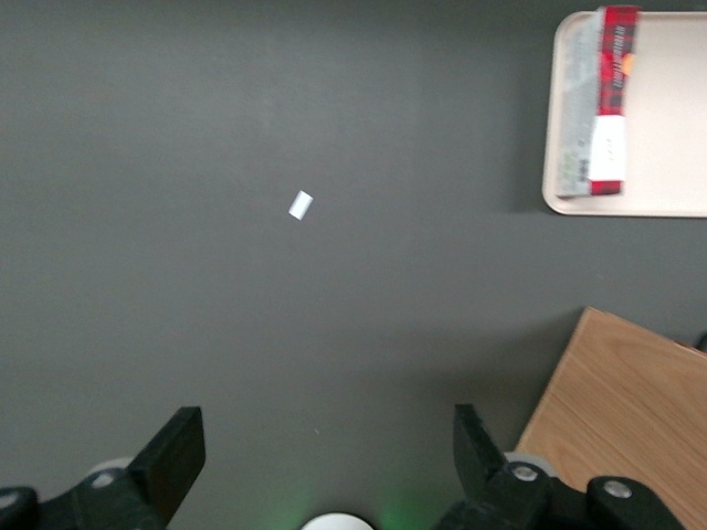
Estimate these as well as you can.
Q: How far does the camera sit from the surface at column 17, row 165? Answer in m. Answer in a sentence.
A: The camera is separated from the surface at column 17, row 165 by 0.615 m.
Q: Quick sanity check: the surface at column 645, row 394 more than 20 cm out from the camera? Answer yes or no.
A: Yes
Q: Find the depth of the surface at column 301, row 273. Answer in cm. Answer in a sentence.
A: The depth of the surface at column 301, row 273 is 63.2 cm.
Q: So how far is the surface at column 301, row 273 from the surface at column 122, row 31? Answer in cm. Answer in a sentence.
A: The surface at column 122, row 31 lies at a distance from the surface at column 301, row 273 of about 41.3 cm.
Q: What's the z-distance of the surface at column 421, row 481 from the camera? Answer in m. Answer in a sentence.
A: The surface at column 421, row 481 appears at a camera distance of 0.680 m.
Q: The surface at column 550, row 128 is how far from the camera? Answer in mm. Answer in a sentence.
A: The depth of the surface at column 550, row 128 is 595 mm.
